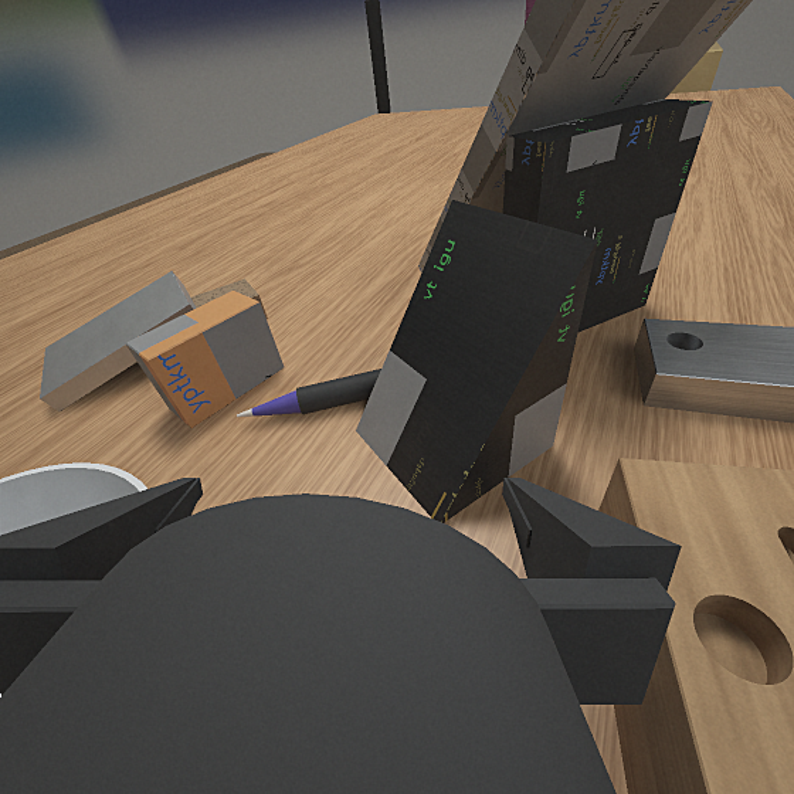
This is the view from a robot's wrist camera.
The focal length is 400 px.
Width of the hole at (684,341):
1.8 cm
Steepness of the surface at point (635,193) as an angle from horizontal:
90°
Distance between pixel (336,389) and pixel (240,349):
7.3 cm
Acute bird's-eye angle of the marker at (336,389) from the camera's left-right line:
13°
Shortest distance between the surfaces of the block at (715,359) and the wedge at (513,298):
6.3 cm
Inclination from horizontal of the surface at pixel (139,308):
14°
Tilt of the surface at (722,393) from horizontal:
90°
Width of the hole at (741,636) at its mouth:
2.0 cm
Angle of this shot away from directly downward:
49°
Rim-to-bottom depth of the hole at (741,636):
1.2 cm
